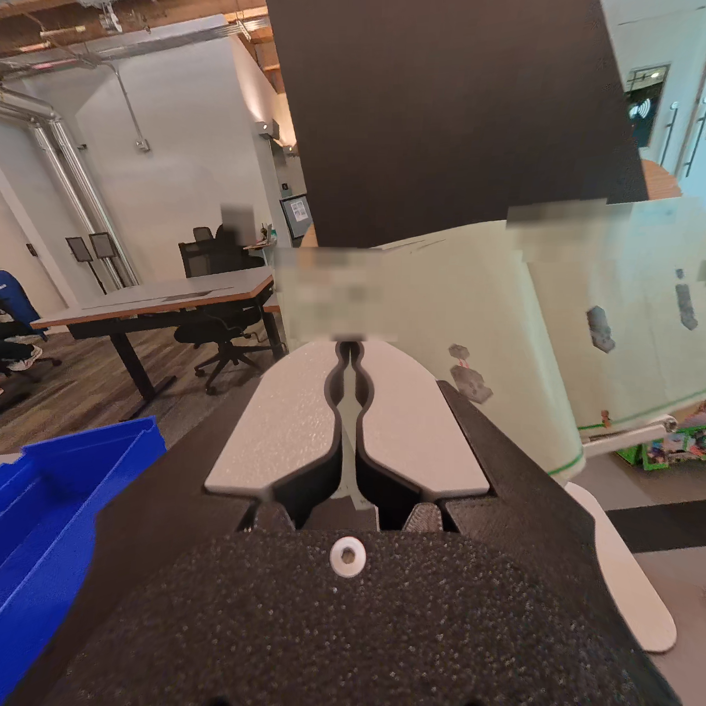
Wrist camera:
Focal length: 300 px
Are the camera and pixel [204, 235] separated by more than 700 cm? No.
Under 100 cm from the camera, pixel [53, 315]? No.
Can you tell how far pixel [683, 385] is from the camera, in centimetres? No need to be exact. Close to 24 cm.
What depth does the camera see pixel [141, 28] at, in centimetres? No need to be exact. About 279 cm.
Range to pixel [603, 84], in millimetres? Close to 251 mm.
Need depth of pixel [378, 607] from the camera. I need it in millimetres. Somewhere near 44 mm.
